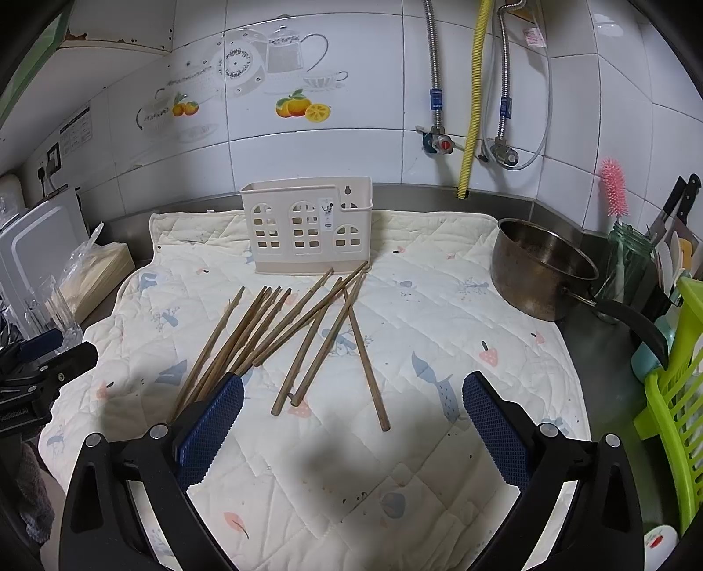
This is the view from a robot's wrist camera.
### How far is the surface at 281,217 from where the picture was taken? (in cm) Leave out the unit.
37.2

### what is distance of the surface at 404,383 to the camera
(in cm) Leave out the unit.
25.9

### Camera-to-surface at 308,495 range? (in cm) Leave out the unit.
16.8

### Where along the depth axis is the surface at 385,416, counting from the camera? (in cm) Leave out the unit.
22.8

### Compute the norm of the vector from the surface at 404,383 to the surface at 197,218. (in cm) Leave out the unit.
47.6

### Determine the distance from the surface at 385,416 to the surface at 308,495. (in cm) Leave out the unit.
9.9

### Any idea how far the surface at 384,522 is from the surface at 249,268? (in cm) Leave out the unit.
42.4

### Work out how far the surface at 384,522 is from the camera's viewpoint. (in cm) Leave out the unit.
14.8

